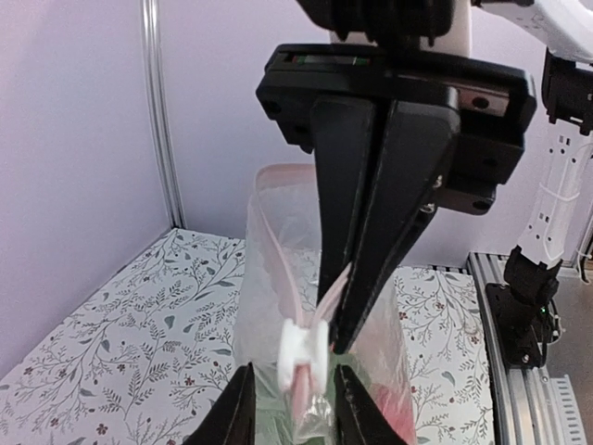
<question>Is the surface at (406,287) or the surface at (369,111) the nearer one?</question>
<answer>The surface at (369,111)</answer>
<question>Is the surface at (338,296) or the surface at (485,196) the nearer one?</question>
<answer>The surface at (338,296)</answer>
<question>Is the surface at (423,411) or the surface at (426,67) the nearer one?</question>
<answer>The surface at (426,67)</answer>
<question>Distance of the surface at (208,294) from the lens?</question>
<answer>Roughly 54.5 cm</answer>
<question>Please determine how far apart the surface at (369,111) and the surface at (485,196) are.</question>
<answer>Roughly 6.7 cm</answer>
<question>How far is it from the surface at (208,294) over to the surface at (423,411)?</question>
<answer>Roughly 40.0 cm</answer>
